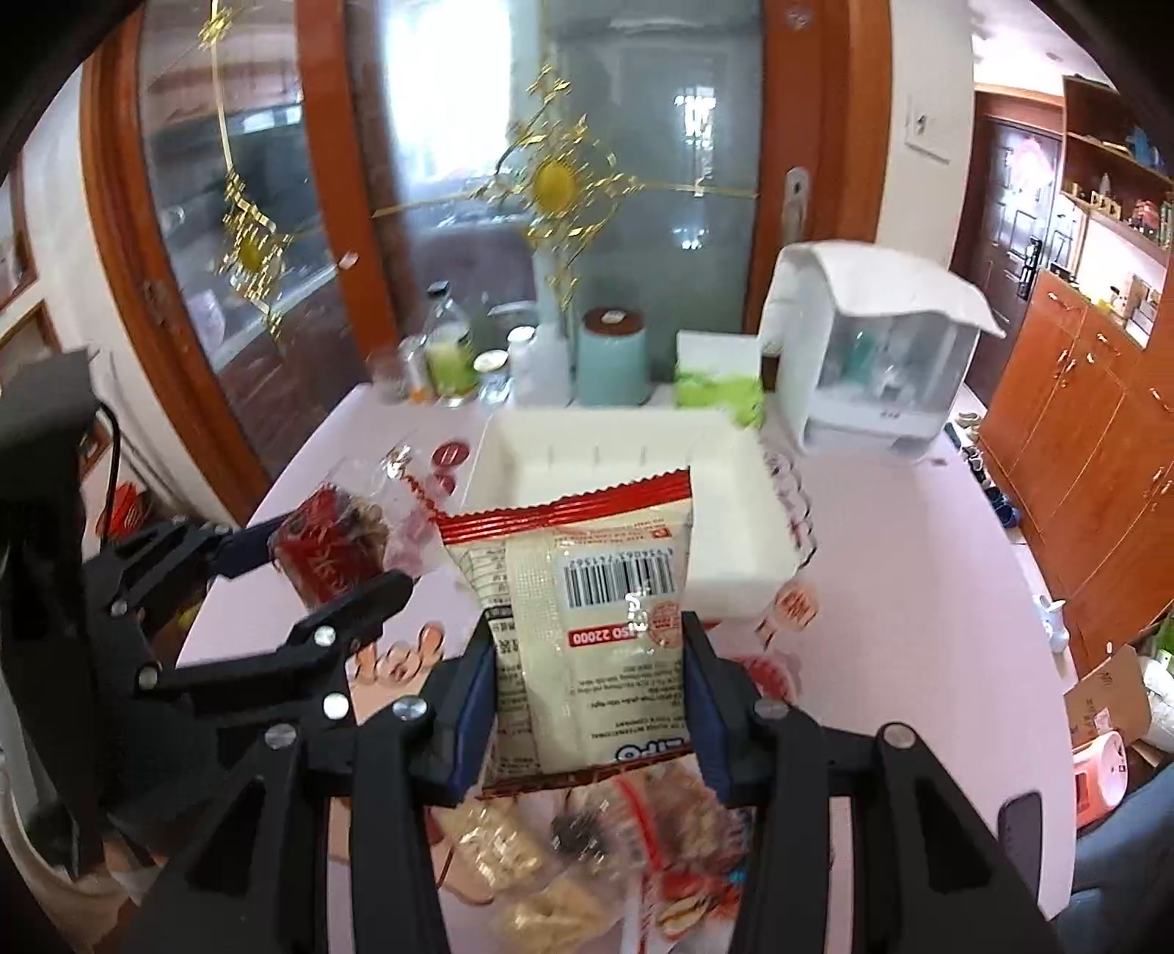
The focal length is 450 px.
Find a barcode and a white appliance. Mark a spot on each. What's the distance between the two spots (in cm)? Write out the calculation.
Barcode: pixel (596, 581), depth ≈ 10.4 cm
White appliance: pixel (870, 332), depth ≈ 44.1 cm
Gap in the image plane ≈ 41.2 cm
Depth gap = 44.1 - 10.4 = 33.7 cm
Distance = √(gap in the image plane² + depth gap²) = √(41.2² + 33.7²) = 53.2 cm
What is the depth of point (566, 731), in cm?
9.6
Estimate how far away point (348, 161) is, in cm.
45.6
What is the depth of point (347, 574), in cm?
14.0
